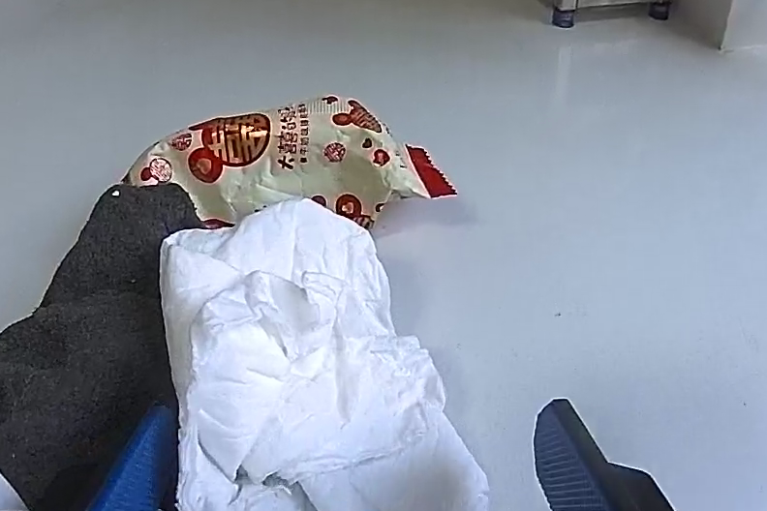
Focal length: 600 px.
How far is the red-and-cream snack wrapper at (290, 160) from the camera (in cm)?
19.4
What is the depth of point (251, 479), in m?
0.107
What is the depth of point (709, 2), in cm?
26.3
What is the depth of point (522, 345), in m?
0.162
